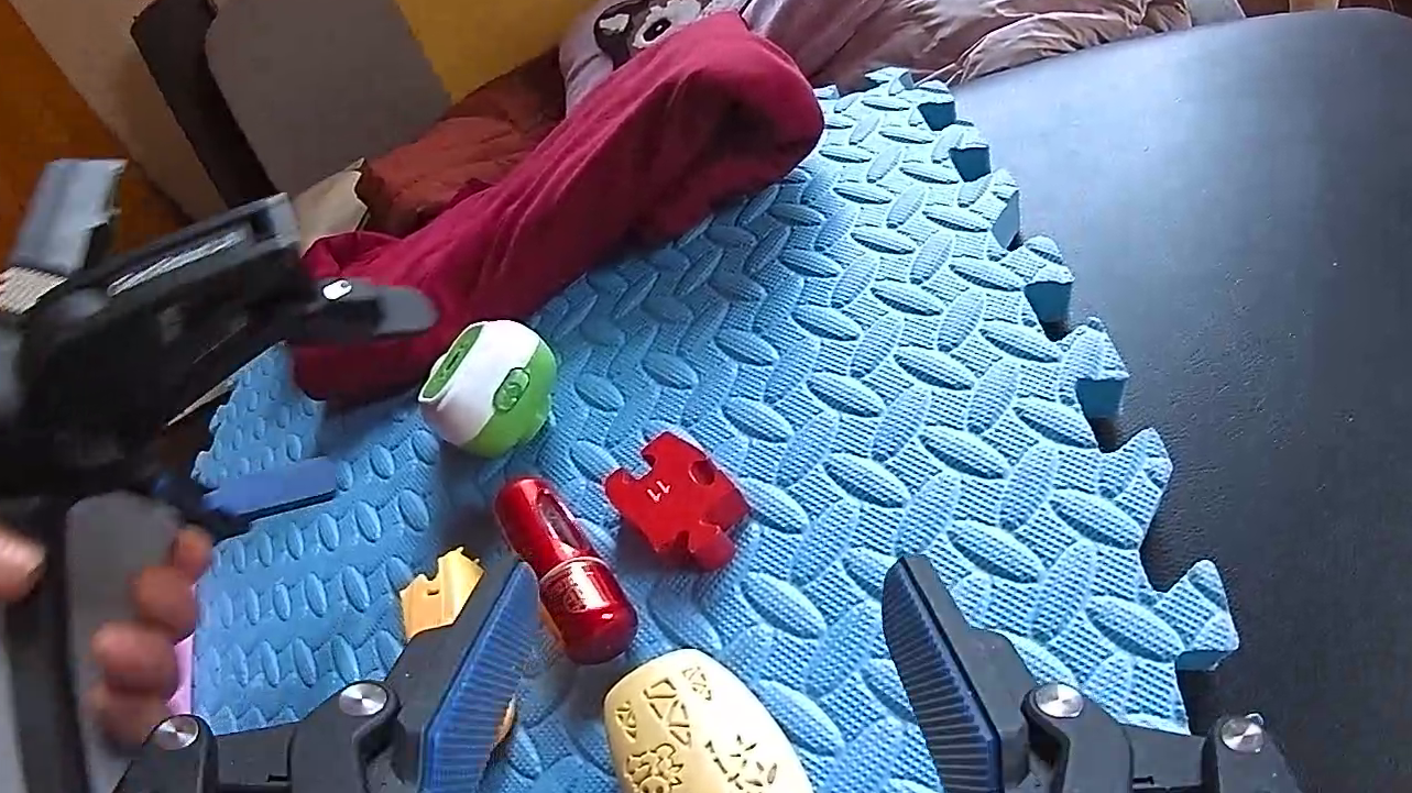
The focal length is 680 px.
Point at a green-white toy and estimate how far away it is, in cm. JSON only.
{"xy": [488, 393], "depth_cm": 23.4}
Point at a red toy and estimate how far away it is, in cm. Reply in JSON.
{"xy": [682, 507], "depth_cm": 20.6}
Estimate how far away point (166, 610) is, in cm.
12.5
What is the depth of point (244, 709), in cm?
24.6
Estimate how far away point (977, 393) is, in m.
0.208
